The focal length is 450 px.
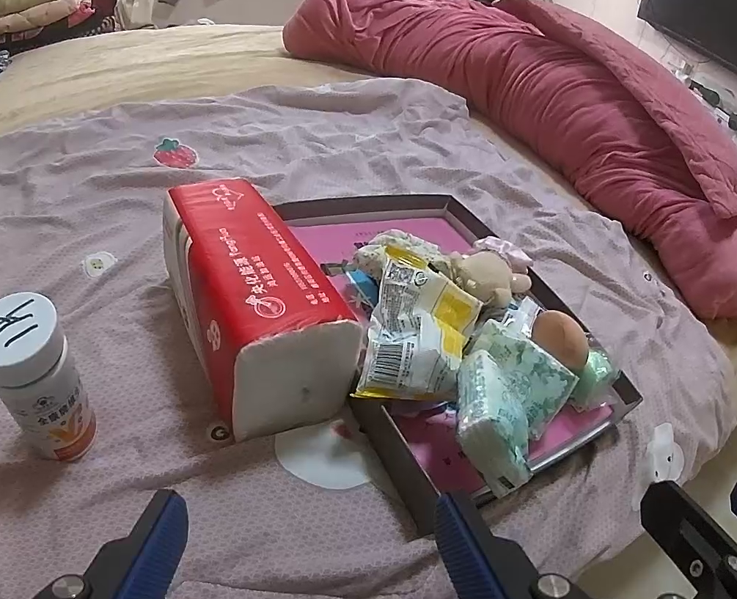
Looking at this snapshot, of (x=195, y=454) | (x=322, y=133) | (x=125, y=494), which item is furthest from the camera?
(x=322, y=133)

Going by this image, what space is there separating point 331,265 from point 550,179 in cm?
56.1

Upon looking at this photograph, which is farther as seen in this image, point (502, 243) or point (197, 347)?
point (502, 243)

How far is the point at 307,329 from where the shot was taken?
8.86 inches

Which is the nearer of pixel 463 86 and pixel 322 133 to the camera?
pixel 322 133

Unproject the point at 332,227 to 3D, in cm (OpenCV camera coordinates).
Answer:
(-3.4, -7.1, 44.1)

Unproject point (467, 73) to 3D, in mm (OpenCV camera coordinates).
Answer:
(234, -519, 919)

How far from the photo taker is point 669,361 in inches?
16.79

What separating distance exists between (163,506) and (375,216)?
0.41 m

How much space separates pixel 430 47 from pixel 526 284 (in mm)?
835

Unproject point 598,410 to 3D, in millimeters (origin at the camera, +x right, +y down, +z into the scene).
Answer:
(199, 85, 341)

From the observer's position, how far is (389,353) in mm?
259

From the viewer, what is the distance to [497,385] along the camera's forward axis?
24.7cm

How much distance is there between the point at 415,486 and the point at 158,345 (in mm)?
206

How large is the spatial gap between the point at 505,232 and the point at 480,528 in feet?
1.44

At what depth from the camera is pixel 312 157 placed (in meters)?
0.56

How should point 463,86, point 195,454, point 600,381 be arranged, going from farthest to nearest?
point 463,86 > point 600,381 > point 195,454

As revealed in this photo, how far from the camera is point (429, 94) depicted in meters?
0.81

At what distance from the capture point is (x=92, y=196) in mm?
429

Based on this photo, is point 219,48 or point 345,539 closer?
point 345,539

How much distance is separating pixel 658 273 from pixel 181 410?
0.67 m

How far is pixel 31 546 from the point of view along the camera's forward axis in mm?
169

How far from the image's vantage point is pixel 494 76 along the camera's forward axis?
87.6 centimetres
